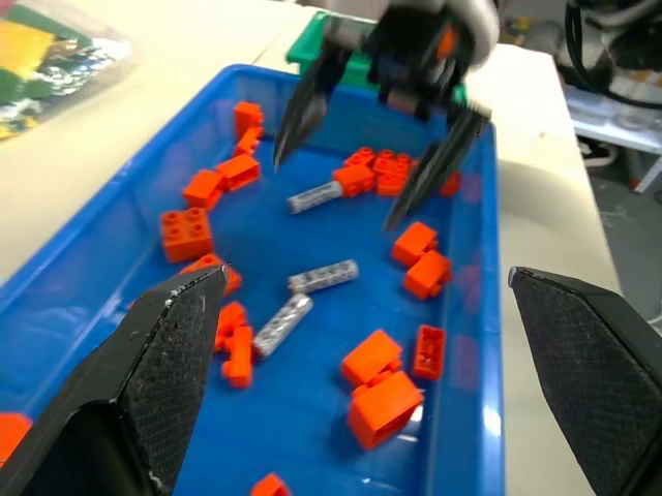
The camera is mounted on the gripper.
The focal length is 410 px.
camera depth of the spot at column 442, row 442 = 20 cm
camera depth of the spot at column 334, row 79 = 23 cm
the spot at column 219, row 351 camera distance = 24 cm
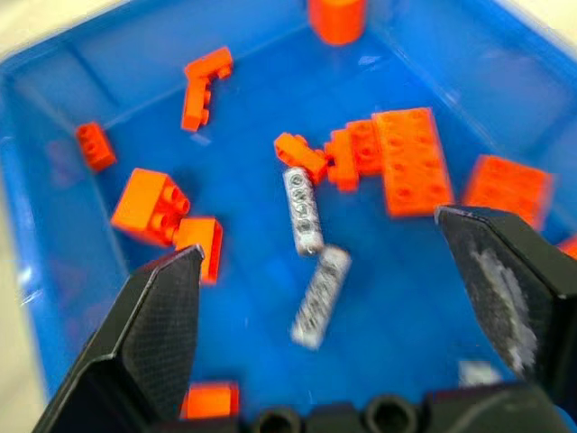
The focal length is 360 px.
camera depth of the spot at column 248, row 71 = 23 cm
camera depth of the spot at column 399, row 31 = 22 cm
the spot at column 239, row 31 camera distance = 23 cm
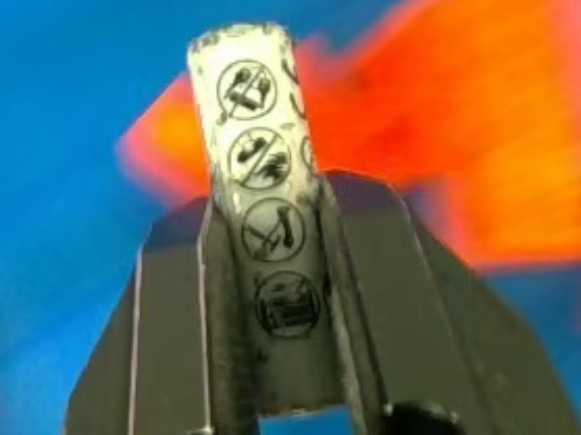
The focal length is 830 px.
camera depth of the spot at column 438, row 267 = 8 cm
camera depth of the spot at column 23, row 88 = 17 cm
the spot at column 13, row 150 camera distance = 17 cm
